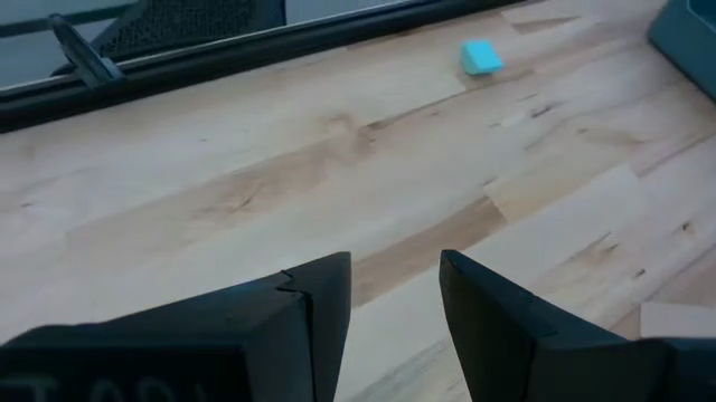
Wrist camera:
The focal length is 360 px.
> How wide is the small cube from the gripper's point of view in centimeters? Digits only.
3.6
> Please report the distance between the lens and the small cube. Report lengths in centimeters. Digits only.
34.7
